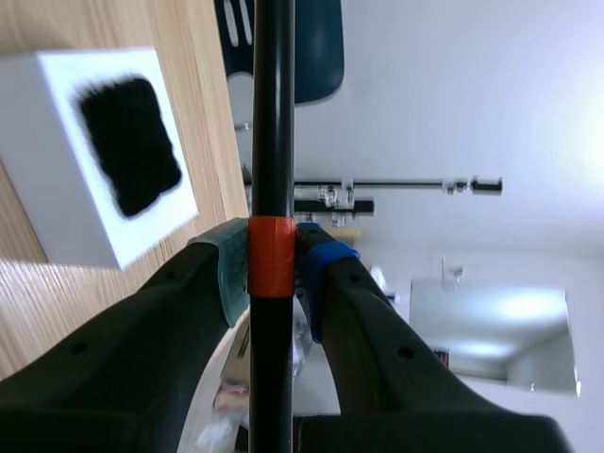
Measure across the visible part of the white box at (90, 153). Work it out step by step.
Real size ≈ 15.2 cm
Opposite edges: (65, 51), (120, 268)
Apparent size = √((120 - 65)² + (268 - 51)²) = 224 px
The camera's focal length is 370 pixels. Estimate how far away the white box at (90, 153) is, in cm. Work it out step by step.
Distance from the camera = focal length · real size / apparent size = 370 · 15.2 / 224 = 25.1 cm
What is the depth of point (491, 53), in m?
1.325
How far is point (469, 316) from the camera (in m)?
2.442
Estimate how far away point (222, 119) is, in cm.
55.6
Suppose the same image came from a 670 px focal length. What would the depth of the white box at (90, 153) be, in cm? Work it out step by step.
Distance from the camera = focal length · real size / apparent size = 670 · 15.2 / 224 = 45.5 cm
